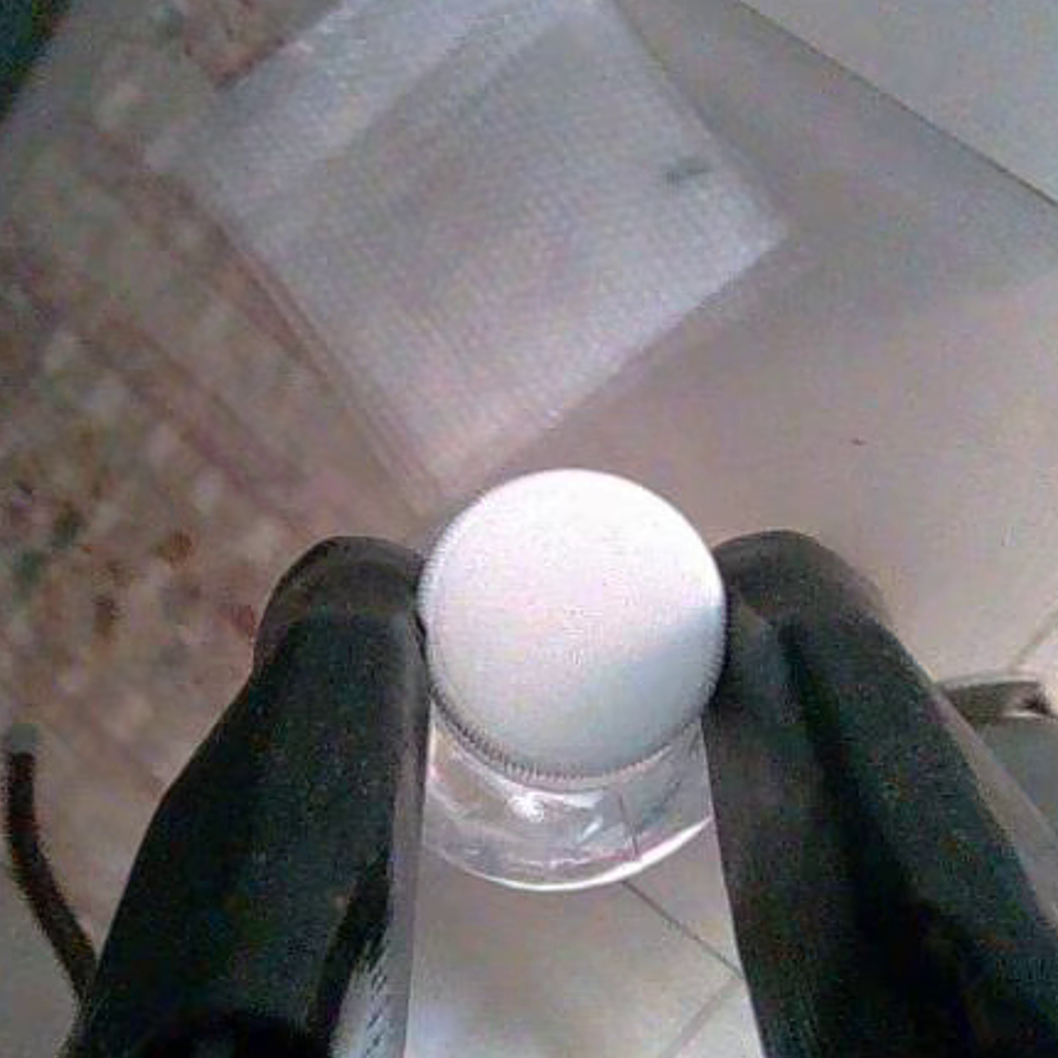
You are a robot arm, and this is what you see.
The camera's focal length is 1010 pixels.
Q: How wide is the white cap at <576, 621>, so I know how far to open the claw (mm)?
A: 26
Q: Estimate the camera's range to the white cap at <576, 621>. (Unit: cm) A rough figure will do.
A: 9
